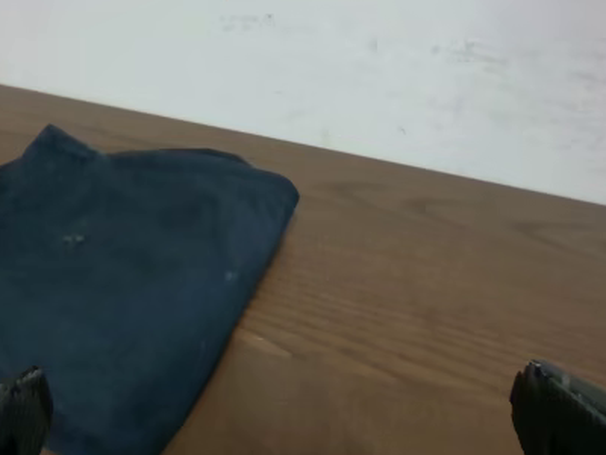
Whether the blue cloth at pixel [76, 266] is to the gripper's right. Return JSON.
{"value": false}

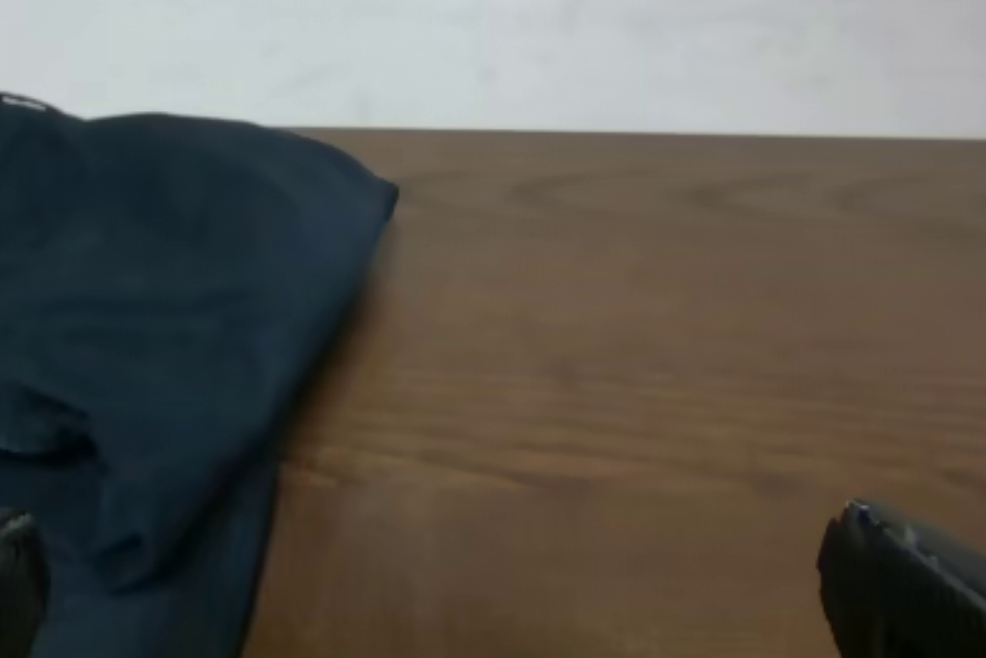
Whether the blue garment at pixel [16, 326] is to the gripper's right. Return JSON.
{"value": false}

